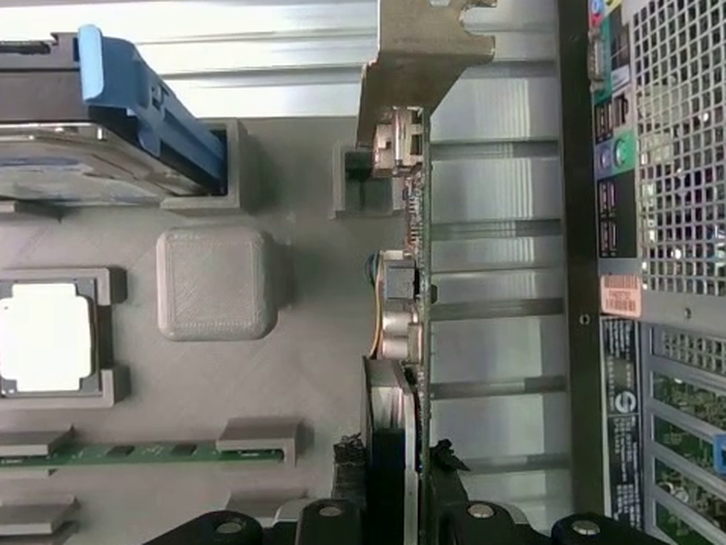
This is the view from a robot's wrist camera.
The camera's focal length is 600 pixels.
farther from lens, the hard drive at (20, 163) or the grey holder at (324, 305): grey holder
